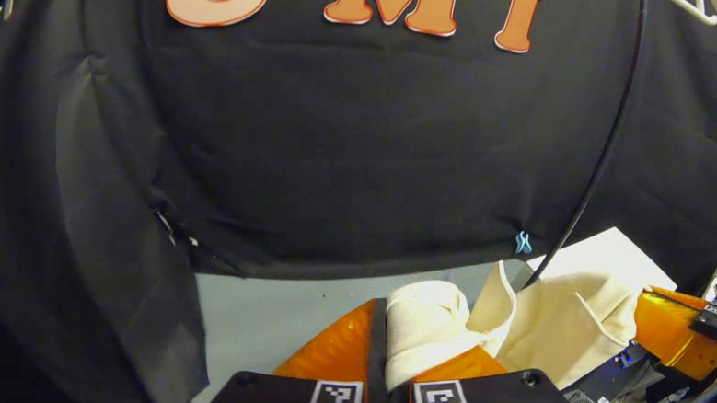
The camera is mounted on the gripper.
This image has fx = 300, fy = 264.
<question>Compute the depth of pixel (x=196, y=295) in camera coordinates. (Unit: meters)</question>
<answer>About 1.071m.</answer>
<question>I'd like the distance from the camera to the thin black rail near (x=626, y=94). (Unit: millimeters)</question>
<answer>The thin black rail near (x=626, y=94) sits about 305mm away.</answer>
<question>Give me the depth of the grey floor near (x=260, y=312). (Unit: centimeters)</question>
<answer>113.6cm from the camera.</answer>
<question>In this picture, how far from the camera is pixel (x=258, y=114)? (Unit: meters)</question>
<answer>It's 0.734m away.</answer>
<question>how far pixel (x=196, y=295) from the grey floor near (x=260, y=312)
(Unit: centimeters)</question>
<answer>About 28.9cm apart.</answer>
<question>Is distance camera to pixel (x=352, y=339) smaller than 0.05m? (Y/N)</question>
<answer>N</answer>
